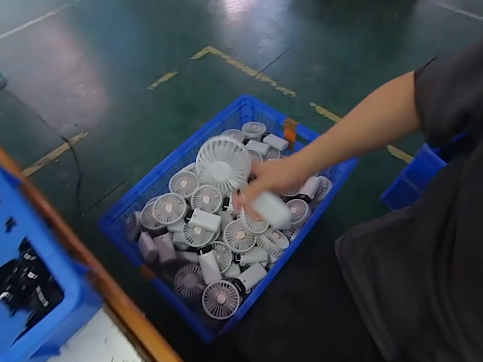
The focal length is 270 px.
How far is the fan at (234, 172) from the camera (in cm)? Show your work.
Opposite edges: (196, 156), (291, 215)
True span ≈ 18.5 cm
Apparent span = sqrt((291 - 196)^2 + (215 - 156)^2) = 112 px
Distance = focal length * true span / apparent span = 270 * 18.5 / 112 = 44.6 cm
